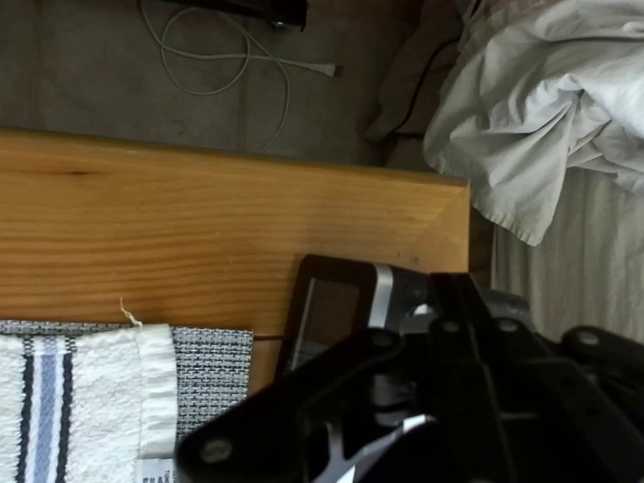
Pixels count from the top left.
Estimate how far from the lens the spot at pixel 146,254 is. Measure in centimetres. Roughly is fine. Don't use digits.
twenty-two centimetres
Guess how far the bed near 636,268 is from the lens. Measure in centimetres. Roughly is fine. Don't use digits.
forty-two centimetres
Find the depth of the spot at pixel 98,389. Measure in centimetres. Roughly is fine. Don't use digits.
twenty-one centimetres
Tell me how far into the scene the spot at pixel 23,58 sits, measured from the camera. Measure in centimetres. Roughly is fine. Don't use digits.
seventy-eight centimetres
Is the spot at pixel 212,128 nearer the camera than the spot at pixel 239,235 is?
no
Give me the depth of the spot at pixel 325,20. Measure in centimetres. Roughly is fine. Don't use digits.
ninety-one centimetres
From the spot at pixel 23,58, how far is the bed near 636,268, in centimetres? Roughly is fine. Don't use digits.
eighty-six centimetres
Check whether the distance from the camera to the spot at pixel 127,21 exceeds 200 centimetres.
no
